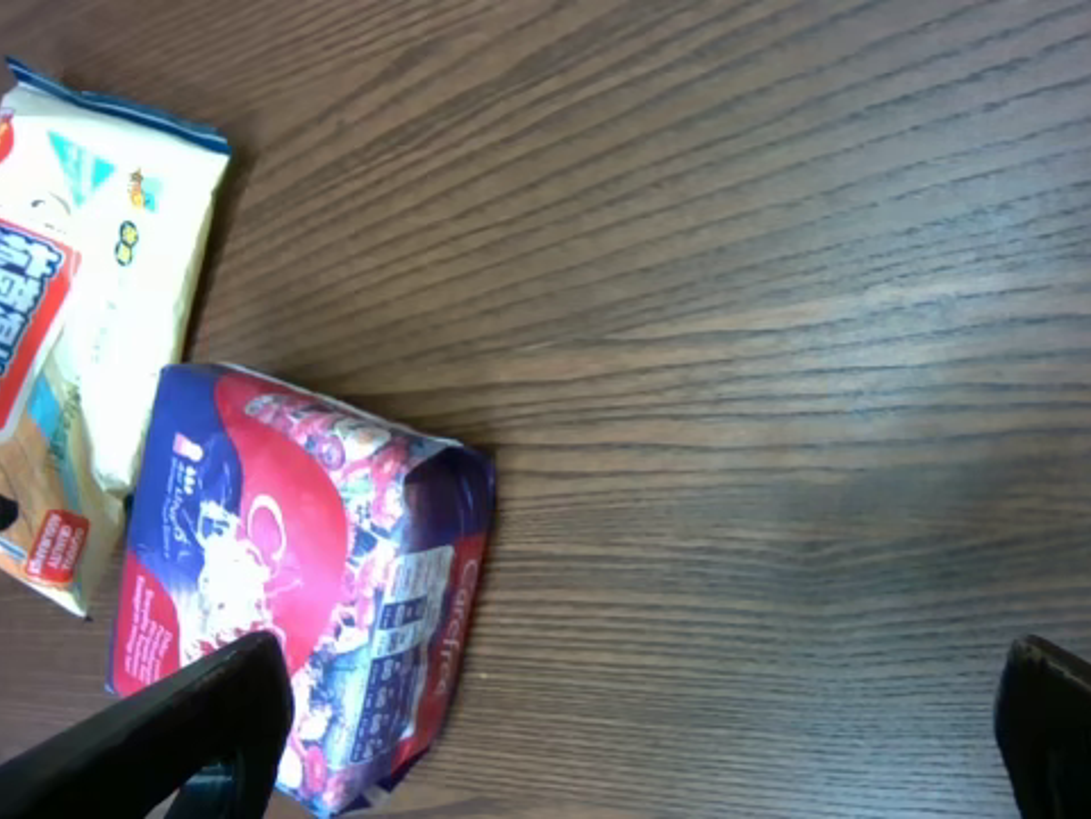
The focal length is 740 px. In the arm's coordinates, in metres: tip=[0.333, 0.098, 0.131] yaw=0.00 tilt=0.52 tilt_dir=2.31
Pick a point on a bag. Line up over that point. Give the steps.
Bag: pixel (78, 219)
Going straight down, the gripper lands at: (808, 499)
Error right in the image ≈ -0.304 m
Error up in the image ≈ 0.103 m
Image right, in the arm's axes = (cos(yaw), sin(yaw)) = (cos(0.00), sin(0.00)) = (1.000, 0.000)
Image up, in the arm's axes = (-sin(yaw), cos(yaw)) = (0.000, 1.000)
Move = error right × image right + error up × image up = -0.304 × (1.000, 0.000) + 0.103 × (0.000, 1.000) = (-0.304, 0.103) m
Goal = tip + move = (0.333, 0.098) + (-0.304, 0.103) = (0.029, 0.201) m
Distance to move = √((-0.304)² + 0.103²) = 0.321 m
Lined up to begin with (within 0.02 m)? 0.321 ≥ 0.02, so no
